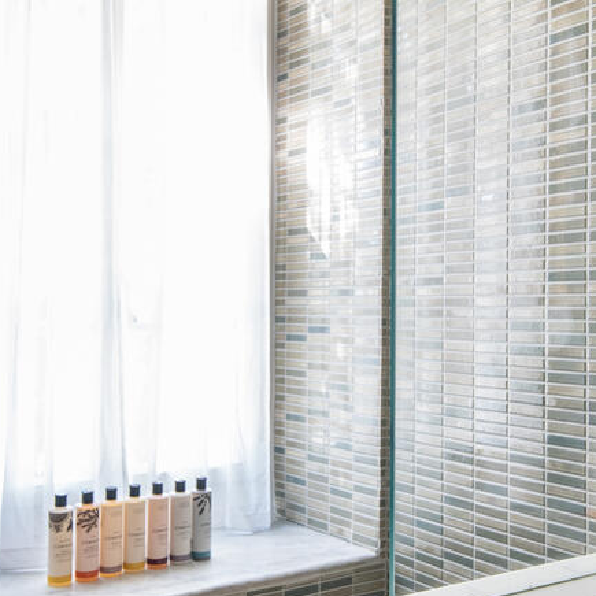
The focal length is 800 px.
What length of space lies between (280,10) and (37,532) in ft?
5.16

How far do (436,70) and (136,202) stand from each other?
1.13 metres

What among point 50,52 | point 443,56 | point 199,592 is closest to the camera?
point 443,56

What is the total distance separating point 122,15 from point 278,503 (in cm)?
139

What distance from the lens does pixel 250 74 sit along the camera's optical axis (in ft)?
7.50

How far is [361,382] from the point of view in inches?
78.8

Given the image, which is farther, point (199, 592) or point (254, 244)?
point (254, 244)

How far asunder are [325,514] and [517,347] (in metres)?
1.05

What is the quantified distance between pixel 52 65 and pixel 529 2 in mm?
1215

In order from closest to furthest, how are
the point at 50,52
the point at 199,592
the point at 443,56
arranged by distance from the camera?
the point at 443,56 → the point at 199,592 → the point at 50,52

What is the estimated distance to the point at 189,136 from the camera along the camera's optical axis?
2.18 m

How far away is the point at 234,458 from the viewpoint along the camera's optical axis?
7.18ft

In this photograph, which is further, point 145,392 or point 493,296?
point 145,392

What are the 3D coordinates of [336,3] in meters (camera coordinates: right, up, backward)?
(0.10, 0.77, -2.14)

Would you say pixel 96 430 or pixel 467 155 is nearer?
pixel 467 155

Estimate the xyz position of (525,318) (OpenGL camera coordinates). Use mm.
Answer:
(355, -33, -1237)

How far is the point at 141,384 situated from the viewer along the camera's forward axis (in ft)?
6.85

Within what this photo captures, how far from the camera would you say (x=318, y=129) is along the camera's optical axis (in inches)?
86.0

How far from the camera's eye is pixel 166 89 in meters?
2.15

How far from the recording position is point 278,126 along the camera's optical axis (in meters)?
2.35

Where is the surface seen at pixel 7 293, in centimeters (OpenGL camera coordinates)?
(-68, 1, -190)

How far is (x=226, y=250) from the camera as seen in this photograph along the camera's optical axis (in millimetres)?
2221

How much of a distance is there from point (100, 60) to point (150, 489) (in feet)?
3.59
